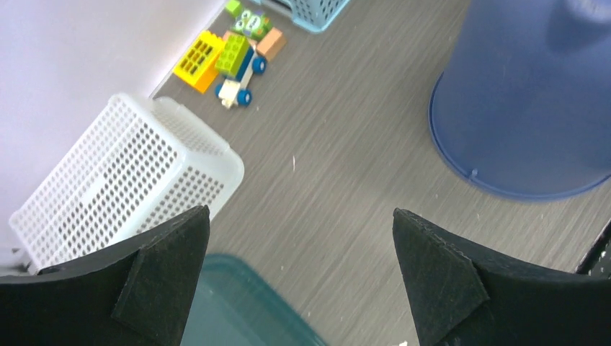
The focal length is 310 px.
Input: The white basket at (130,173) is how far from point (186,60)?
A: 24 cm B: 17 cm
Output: A
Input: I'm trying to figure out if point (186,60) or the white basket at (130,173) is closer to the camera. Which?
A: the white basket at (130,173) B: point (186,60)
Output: A
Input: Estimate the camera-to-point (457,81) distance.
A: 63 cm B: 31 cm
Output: B
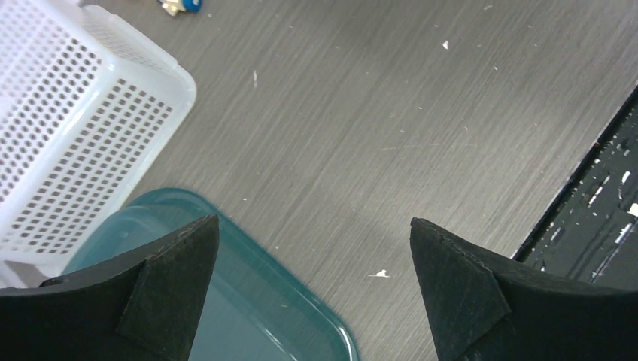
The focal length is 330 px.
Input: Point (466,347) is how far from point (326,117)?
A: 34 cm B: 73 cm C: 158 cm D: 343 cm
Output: A
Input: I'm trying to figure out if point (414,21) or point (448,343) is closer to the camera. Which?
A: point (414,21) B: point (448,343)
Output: B
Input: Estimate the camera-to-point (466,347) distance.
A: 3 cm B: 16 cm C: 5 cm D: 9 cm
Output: D
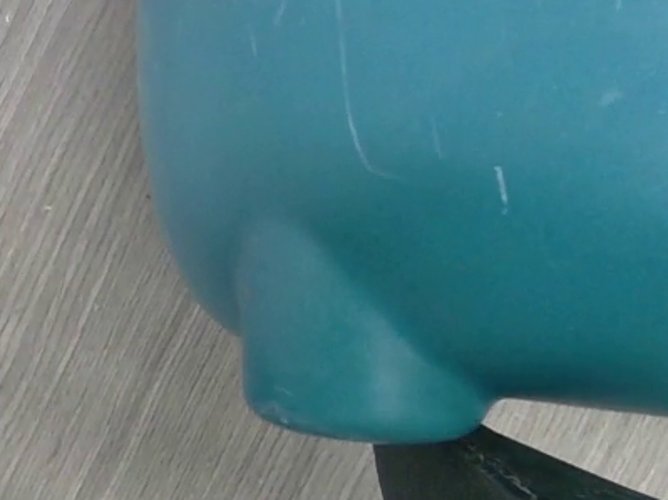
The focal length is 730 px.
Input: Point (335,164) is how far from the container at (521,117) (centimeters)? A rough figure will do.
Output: 2 cm.
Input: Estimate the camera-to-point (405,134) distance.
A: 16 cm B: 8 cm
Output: B
